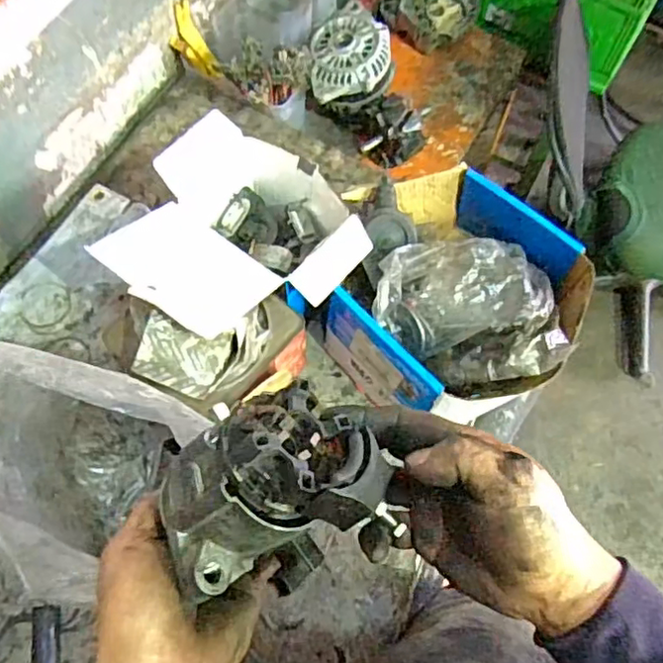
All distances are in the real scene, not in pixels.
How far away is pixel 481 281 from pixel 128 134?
63.7cm

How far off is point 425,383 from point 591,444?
2.794ft

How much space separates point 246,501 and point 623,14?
116.4 centimetres

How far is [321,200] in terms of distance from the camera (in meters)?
0.811

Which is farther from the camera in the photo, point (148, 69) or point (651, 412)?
point (651, 412)

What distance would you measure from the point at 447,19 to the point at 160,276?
0.811 meters

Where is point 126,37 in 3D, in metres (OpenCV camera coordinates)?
(-0.299, -0.428, 0.943)

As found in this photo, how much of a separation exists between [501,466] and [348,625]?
50.7cm

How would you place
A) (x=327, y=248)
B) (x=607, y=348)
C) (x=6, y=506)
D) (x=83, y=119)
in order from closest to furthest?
(x=6, y=506)
(x=327, y=248)
(x=83, y=119)
(x=607, y=348)

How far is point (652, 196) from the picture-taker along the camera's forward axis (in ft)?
4.139

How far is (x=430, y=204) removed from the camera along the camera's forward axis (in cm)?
85.4

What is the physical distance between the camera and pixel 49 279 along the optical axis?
89.2 cm

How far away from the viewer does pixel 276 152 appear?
80.7 centimetres

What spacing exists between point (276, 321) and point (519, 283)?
0.280 m

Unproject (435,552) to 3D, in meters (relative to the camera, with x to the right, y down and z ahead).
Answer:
(0.060, 0.128, 0.357)

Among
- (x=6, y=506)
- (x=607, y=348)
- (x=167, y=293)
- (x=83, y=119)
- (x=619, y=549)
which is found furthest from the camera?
(x=607, y=348)

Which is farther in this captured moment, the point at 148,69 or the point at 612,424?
the point at 612,424

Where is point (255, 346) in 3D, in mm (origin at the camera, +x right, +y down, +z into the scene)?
(-85, 18, 712)

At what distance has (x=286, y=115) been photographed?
1.031 meters

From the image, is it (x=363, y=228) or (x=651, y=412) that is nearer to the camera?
(x=363, y=228)

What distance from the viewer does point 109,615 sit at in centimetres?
31.5

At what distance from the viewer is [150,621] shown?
0.315 m

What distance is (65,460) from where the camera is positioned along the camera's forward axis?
0.758 m
